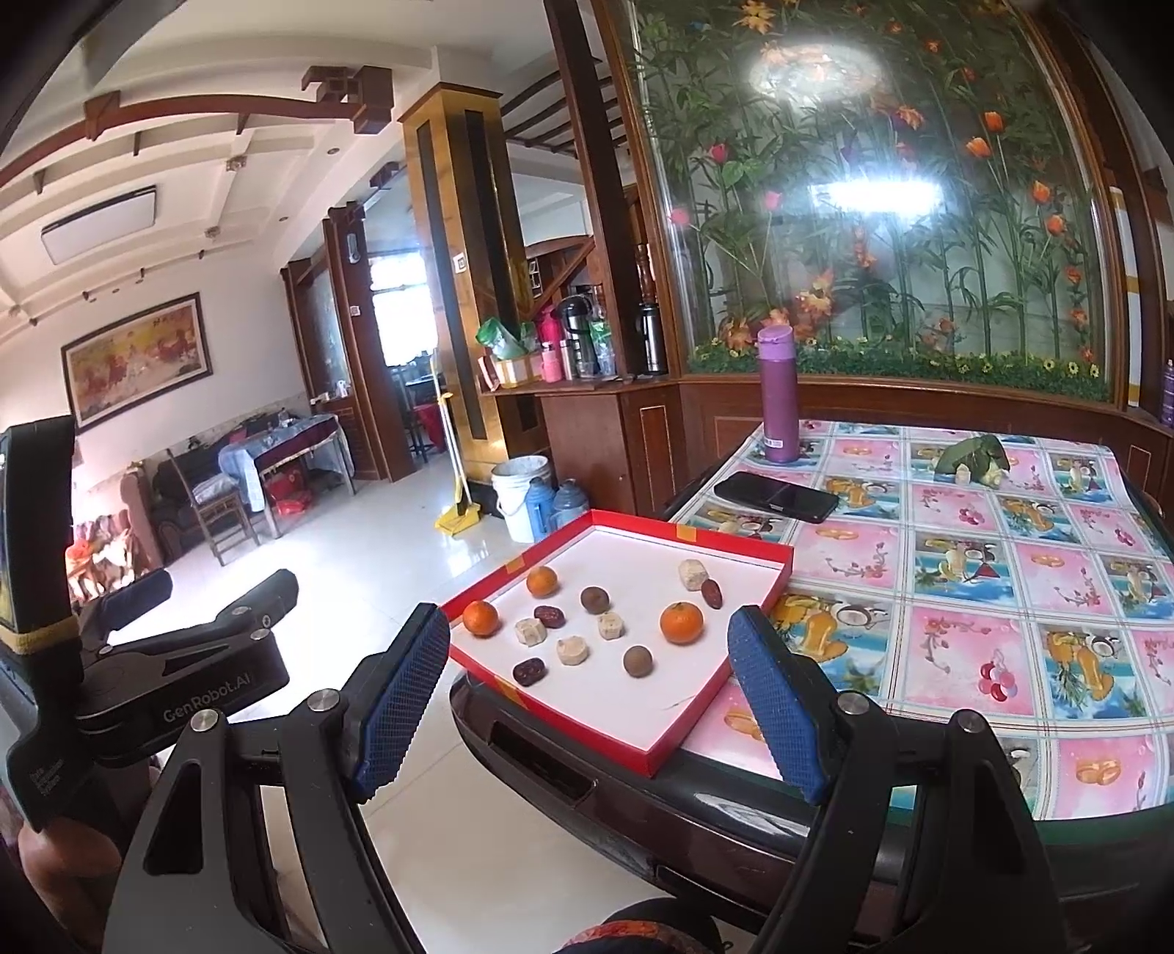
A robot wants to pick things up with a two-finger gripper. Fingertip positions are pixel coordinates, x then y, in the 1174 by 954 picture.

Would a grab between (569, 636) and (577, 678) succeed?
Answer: Yes

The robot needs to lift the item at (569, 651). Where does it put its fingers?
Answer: [[555, 666], [591, 644]]

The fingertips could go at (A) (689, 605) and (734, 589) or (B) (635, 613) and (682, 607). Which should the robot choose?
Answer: A

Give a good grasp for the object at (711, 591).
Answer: [[674, 593], [715, 576]]

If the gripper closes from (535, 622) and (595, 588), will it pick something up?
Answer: No

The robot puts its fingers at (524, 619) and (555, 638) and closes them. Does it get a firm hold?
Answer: Yes

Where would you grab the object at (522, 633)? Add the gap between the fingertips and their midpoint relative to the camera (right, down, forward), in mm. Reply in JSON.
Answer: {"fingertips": [[508, 649], [570, 610]], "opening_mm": 72, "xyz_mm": [-39, 127, 395]}

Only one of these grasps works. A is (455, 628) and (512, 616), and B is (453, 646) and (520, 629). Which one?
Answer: A

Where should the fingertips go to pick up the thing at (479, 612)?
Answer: [[452, 637], [516, 618]]

